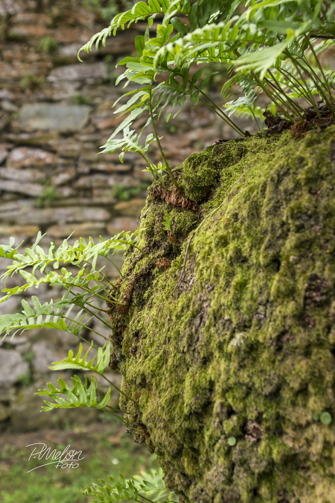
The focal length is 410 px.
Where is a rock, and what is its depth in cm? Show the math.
Pixel: (64, 215)
Edge pixels: (19, 217), (108, 213)
Apparent span = √((108 - 19)² + (217 - 213)²) = 89 px
Real span ≈ 36.9 cm
Distance from the camera = focal length × real span / apparent span = 410 × 36.9 / 89 = 170.0 cm
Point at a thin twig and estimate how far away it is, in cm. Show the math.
Pixel: (198, 228)
Edge pixels: (170, 294), (247, 167)
Apparent span = √((247 - 170)² + (294 - 167)²) = 149 px
Real span ≈ 18.6 cm
Distance from the camera = focal length × real span / apparent span = 410 × 18.6 / 149 = 51.2 cm
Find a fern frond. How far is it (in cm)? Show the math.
Pixel: (83, 362)
Edge pixels: (48, 367), (109, 357)
Apparent span = √((109 - 48)² + (367 - 357)²) = 62 px
Real span ≈ 6.9 cm
Distance from the camera = focal length × real span / apparent span = 410 × 6.9 / 62 = 45.6 cm
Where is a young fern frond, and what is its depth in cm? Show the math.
Pixel: (78, 397)
Edge pixels: (39, 389), (136, 424)
Apparent span = √((136 - 39)² + (424 - 389)²) = 103 px
Real span ≈ 12.8 cm
Distance from the camera = focal length × real span / apparent span = 410 × 12.8 / 103 = 51.0 cm
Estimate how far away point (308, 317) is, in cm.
38.0
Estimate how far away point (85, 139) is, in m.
1.70
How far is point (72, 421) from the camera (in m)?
1.58
